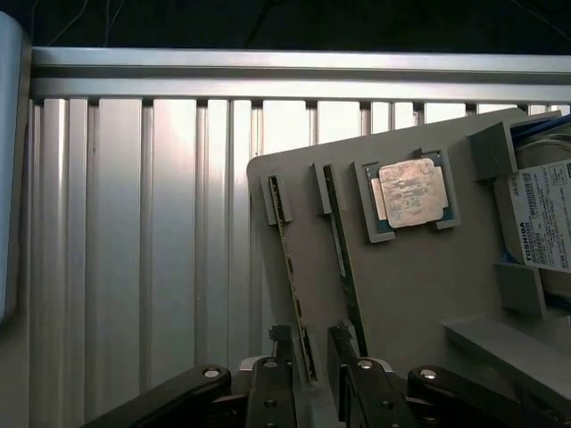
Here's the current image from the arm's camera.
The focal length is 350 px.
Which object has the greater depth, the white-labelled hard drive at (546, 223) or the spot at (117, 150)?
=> the spot at (117, 150)
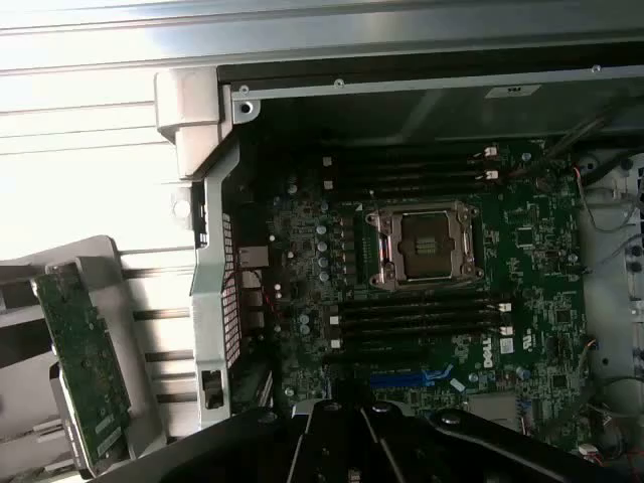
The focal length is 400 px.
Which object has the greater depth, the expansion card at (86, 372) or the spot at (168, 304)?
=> the spot at (168, 304)
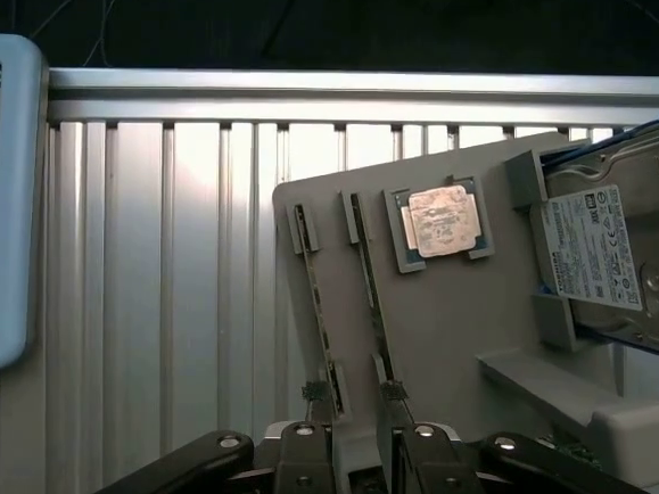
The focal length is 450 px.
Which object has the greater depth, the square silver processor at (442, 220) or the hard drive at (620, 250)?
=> the square silver processor
